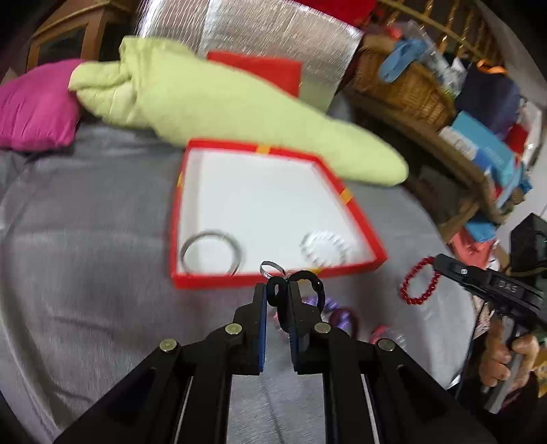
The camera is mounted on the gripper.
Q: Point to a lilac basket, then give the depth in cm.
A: not in the image
Q: What's the z-distance of the wicker basket from the camera?
A: 50.8 cm
Q: the depth at the red box near (x=239, y=280)?
A: 19.3 cm
Q: For this image, determine the depth of the surface at (x=177, y=244).
A: 20.8 cm
Q: What's the camera's distance to the surface at (x=316, y=260)?
A: 25.4 cm
